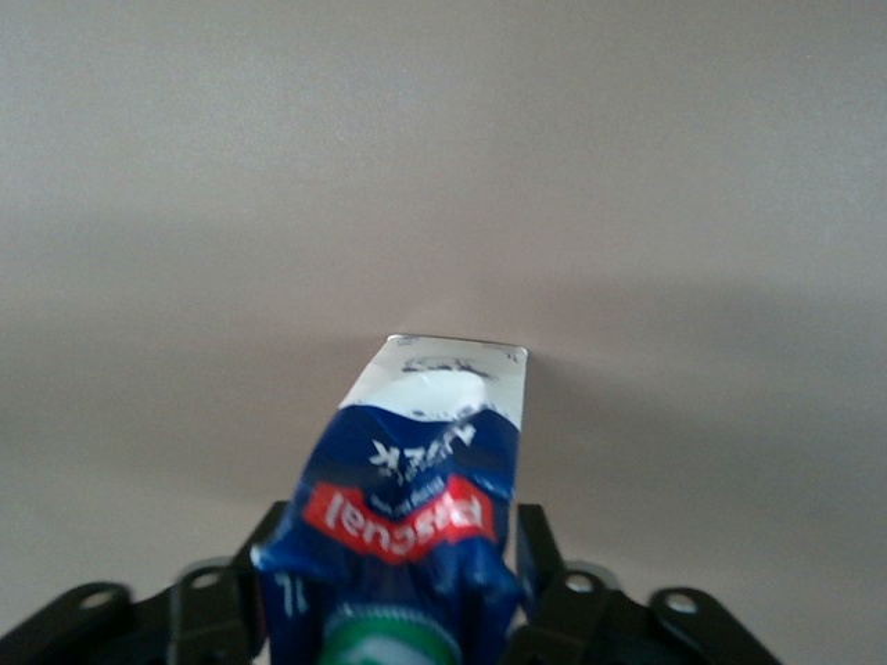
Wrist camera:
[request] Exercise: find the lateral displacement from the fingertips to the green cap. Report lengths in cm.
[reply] left 0.4 centimetres
